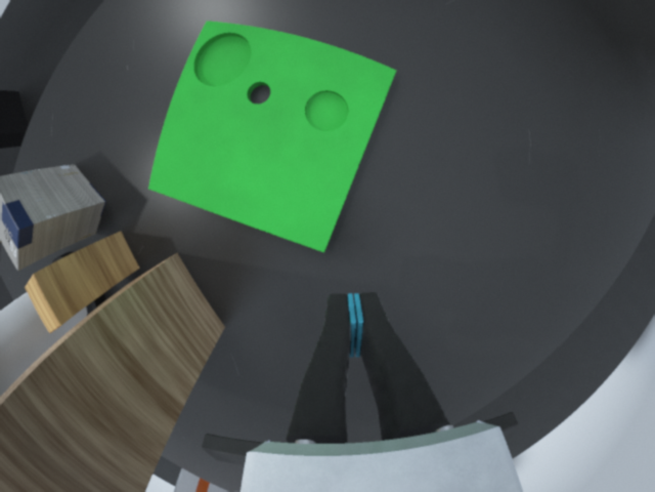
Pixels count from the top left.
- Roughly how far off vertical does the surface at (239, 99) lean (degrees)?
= 90
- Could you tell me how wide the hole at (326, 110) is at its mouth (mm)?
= 27
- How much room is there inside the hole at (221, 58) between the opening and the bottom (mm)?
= 6
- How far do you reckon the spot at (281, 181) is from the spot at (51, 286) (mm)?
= 172
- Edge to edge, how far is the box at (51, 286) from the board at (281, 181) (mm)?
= 56
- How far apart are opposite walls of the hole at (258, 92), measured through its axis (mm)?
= 16
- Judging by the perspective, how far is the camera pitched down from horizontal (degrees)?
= 72
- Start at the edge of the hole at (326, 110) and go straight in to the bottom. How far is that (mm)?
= 4
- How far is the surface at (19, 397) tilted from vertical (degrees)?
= 0
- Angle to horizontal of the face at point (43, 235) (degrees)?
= 90
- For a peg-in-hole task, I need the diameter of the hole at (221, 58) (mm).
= 43
